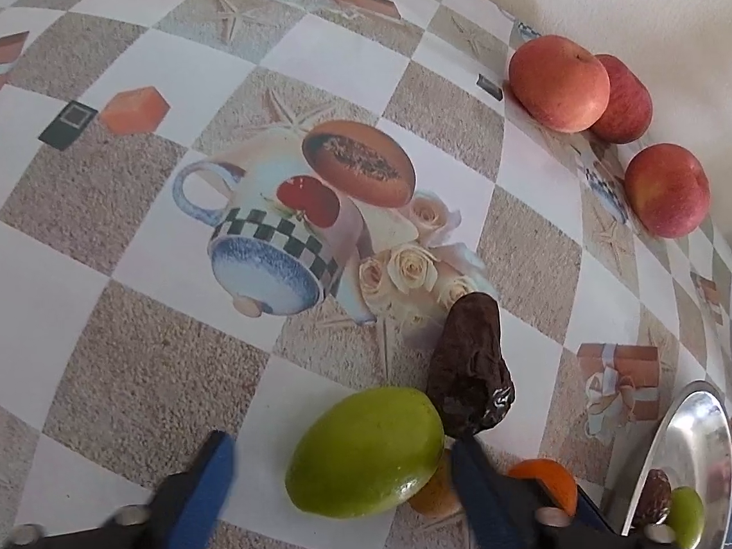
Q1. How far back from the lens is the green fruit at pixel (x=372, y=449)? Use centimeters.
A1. Approximately 11.2cm.

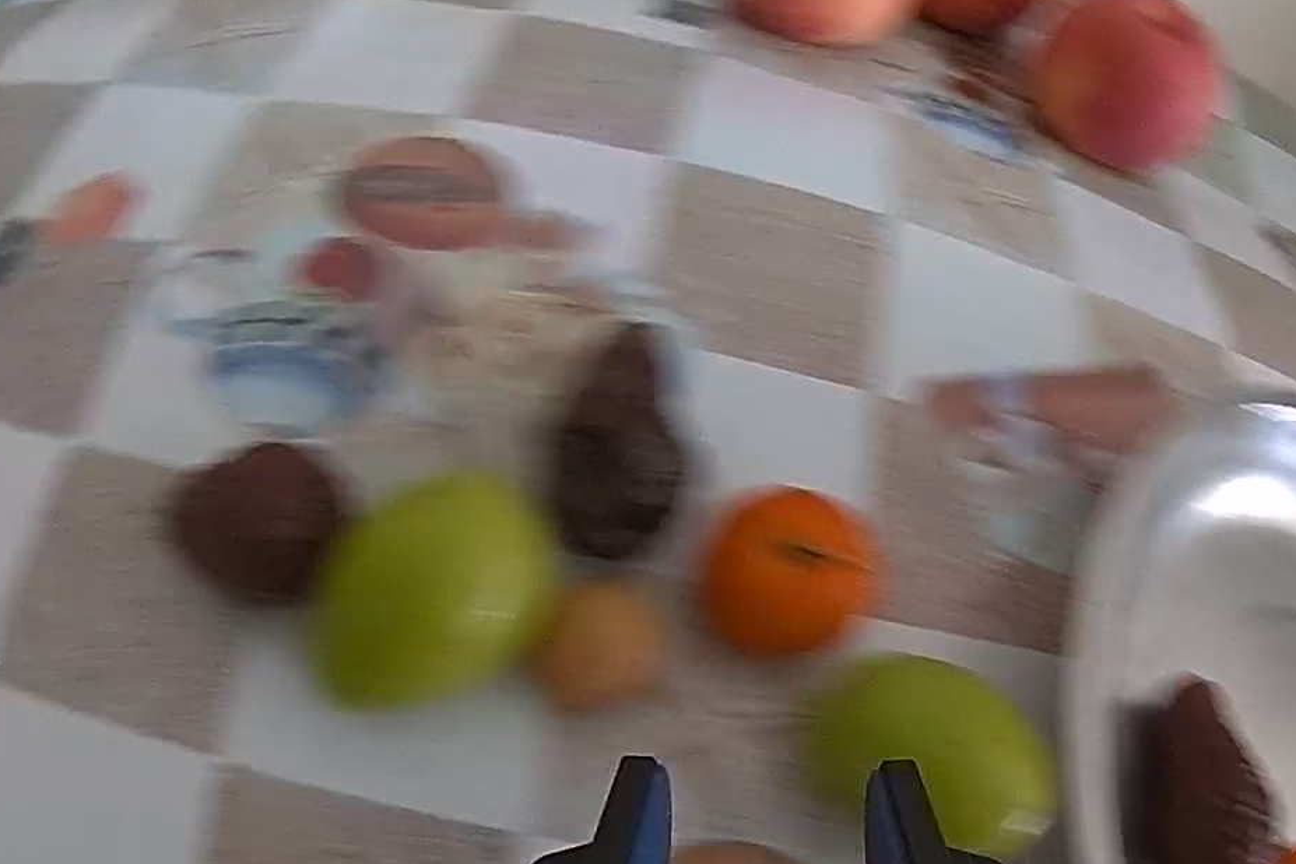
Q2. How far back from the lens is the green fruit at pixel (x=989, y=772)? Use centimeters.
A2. Approximately 16.2cm.

